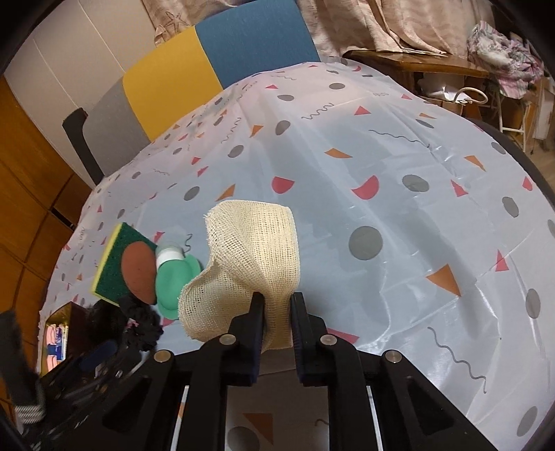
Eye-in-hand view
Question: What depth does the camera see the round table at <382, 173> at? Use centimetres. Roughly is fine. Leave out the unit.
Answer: 20

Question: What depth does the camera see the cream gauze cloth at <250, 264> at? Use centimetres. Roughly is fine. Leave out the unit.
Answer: 11

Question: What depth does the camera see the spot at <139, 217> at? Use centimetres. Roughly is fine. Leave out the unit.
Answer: 34

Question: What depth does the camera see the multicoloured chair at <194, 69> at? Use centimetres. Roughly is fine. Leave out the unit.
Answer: 54

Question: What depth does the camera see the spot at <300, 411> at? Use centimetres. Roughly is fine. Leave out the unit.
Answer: 12

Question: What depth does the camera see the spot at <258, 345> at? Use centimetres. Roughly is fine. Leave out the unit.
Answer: 8

